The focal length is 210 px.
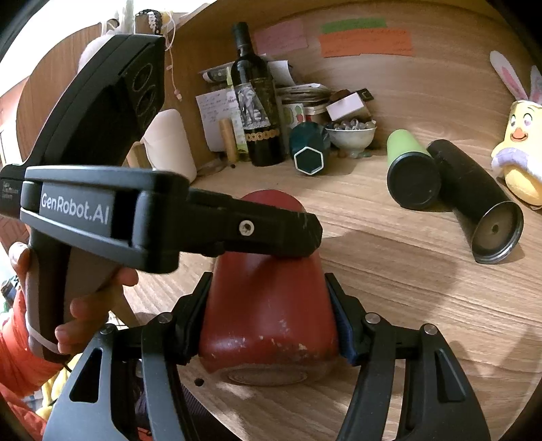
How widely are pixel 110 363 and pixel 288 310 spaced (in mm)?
69

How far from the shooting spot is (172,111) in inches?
12.67

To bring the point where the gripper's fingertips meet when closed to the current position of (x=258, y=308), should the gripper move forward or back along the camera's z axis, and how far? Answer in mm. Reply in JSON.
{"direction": "back", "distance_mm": 56}

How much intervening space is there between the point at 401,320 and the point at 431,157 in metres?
0.163

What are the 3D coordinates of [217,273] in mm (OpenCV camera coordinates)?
(-24, 23, 100)

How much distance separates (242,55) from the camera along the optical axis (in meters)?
0.288

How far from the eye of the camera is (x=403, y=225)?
178 millimetres

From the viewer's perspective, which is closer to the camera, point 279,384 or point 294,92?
point 279,384

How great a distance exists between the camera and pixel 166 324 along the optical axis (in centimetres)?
7.0

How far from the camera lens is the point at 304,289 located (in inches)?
3.23

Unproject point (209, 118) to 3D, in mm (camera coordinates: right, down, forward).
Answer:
(-137, -261, 447)

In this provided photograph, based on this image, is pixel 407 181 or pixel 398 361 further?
pixel 407 181

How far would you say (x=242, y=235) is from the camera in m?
0.068

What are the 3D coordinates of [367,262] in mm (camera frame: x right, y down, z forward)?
(82, 30, 152)

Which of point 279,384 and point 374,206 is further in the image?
point 374,206

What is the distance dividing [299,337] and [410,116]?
46.7cm

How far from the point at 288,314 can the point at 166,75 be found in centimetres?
52.2

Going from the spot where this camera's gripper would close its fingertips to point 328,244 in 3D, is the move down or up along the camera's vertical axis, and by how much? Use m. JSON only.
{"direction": "up", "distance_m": 0.020}

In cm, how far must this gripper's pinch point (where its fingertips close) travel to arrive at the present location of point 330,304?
5.1

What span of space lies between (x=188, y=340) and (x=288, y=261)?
55mm

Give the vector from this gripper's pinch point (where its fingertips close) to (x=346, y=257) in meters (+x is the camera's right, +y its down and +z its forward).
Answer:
(0.065, -0.010, 0.034)

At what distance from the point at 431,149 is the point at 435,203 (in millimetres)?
86

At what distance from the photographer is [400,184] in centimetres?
18.7

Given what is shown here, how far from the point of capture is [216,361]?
63 mm

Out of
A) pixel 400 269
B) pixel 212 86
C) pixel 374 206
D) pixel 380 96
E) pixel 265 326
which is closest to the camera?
pixel 265 326

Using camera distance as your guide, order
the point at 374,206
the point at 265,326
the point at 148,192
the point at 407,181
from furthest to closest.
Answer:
1. the point at 374,206
2. the point at 407,181
3. the point at 265,326
4. the point at 148,192

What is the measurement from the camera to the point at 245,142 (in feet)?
1.382
